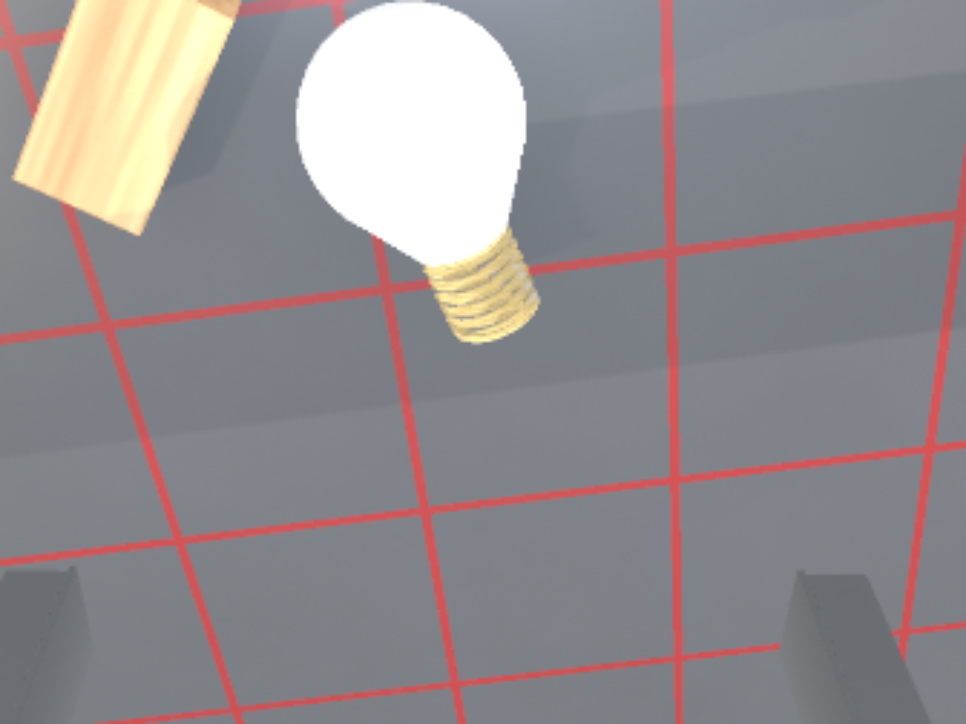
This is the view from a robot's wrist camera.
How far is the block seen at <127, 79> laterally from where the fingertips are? 4.9 centimetres left
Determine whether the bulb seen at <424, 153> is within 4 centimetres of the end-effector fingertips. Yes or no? no
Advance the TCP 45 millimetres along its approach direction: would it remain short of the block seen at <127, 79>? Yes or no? yes
